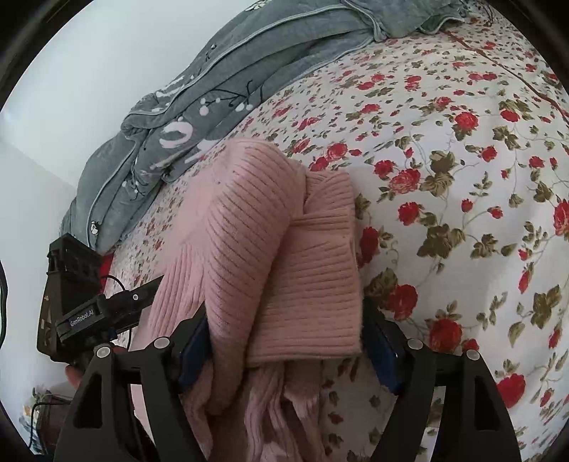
[request] 0.05 metres — is pixel (349, 315) closer than that to the camera? Return a boolean.
[reply] False
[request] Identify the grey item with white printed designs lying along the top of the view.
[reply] It is a bunched-up grey blanket or similar piece of bedding.
[request] How far back from the lens is the sweater at (256, 248)?
[reply] About 0.087 metres
[request] Could you check which is nearer to the camera, pixel (408, 352) or pixel (269, 356)?
[reply] Pixel (408, 352)
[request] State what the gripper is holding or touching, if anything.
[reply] a pink knit garment
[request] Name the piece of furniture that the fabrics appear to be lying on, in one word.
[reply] bed
[request] Any idea how far the sweater at (256, 248) is from pixel (310, 384)?
[reply] About 0.076 metres
